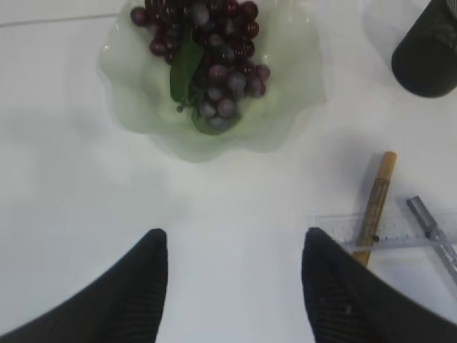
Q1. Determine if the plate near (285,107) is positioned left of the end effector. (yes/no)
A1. No

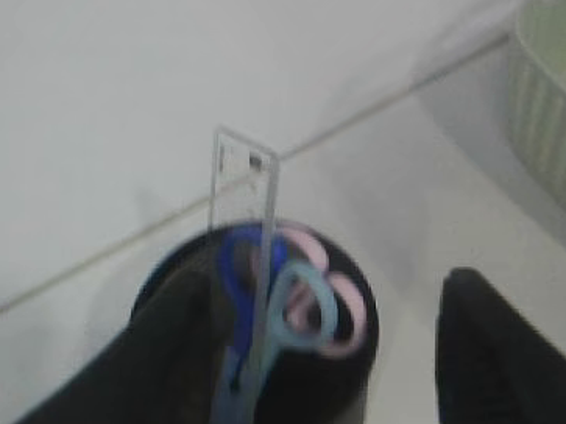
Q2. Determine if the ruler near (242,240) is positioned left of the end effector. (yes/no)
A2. Yes

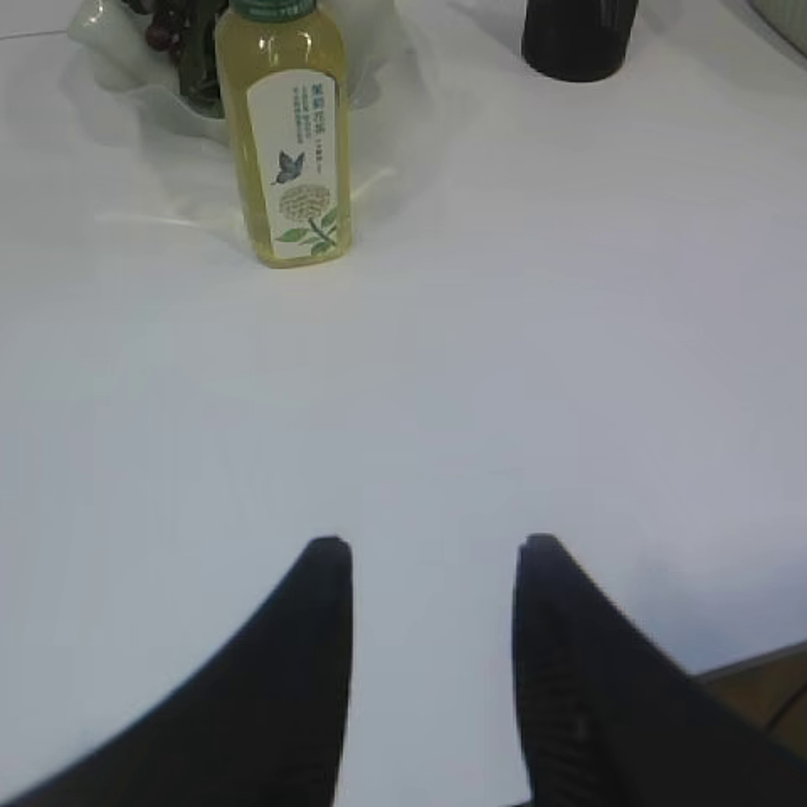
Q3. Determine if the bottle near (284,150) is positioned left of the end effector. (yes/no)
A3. Yes

